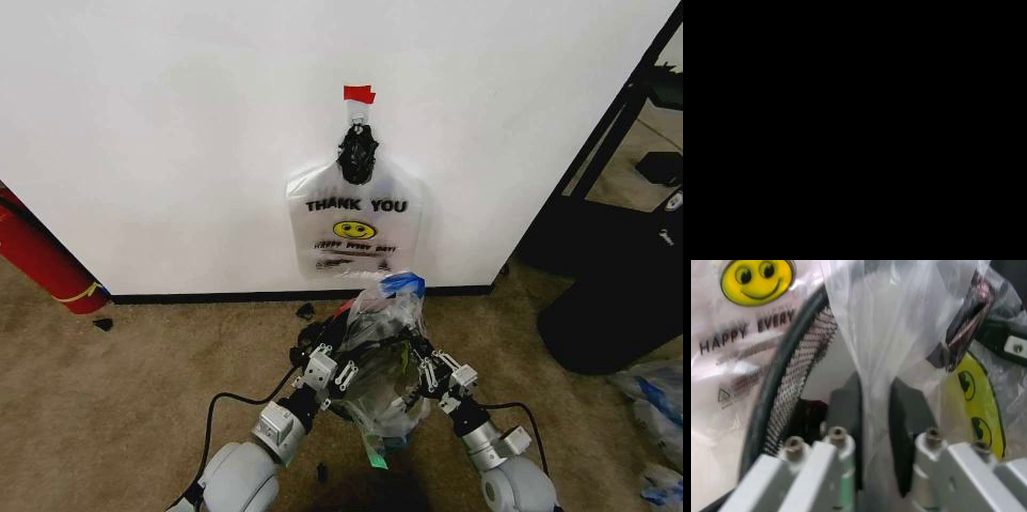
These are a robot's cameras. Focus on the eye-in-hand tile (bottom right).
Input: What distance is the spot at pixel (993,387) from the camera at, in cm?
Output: 18.6
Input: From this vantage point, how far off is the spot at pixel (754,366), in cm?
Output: 37.3
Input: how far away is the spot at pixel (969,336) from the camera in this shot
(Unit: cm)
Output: 16.7
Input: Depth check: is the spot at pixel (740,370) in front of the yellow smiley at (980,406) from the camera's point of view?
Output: no
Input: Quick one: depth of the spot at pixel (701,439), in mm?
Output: 347
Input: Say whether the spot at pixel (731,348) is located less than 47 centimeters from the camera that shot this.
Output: yes
